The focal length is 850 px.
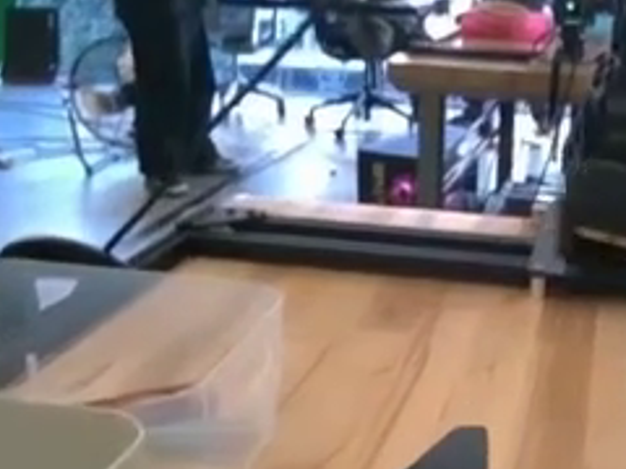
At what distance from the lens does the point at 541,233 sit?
736 millimetres

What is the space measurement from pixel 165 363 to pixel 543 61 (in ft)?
4.962

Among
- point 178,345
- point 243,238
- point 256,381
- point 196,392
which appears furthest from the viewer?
point 243,238

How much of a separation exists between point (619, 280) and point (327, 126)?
149.42 inches

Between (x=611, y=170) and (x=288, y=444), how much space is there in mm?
255

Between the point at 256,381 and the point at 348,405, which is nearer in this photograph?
the point at 256,381

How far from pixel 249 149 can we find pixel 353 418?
12.368 ft

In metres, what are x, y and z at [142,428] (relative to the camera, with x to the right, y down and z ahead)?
(-0.067, 0.079, 0.357)

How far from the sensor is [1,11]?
4765 millimetres

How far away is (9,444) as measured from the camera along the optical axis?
0.389 metres

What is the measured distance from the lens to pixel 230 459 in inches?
17.32

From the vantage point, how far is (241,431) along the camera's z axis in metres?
0.445

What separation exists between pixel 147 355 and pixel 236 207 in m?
0.274

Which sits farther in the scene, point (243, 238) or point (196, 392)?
point (243, 238)

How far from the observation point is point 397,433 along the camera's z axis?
0.482 metres

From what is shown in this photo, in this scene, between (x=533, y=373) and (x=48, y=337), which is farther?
(x=48, y=337)

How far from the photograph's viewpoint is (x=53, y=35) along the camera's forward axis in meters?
4.707

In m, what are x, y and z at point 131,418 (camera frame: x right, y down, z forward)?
(-0.071, 0.075, 0.360)

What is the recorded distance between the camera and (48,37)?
4723 mm

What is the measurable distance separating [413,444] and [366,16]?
3.556 metres

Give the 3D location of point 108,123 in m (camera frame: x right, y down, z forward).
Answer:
(-0.939, -0.514, 4.454)

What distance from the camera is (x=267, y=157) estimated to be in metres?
4.065

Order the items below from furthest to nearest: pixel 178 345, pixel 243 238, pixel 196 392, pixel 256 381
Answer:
pixel 243 238 → pixel 178 345 → pixel 256 381 → pixel 196 392
